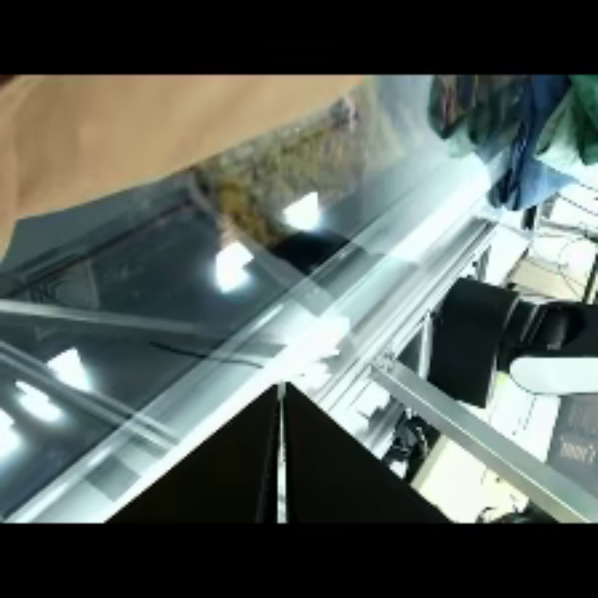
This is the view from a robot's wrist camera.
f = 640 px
* **depth to the spot at (225, 356):** 16.5 in
* **depth of the spot at (252, 174):** 14.9 in
* **the spot at (452, 303) depth value:** 27.6 in
* **the spot at (134, 193) z-depth:** 11.8 in
* **dist the spot at (260, 145) to the spot at (76, 97):** 5.8 in
* **viewer distance to the spot at (353, 303):** 21.4 in
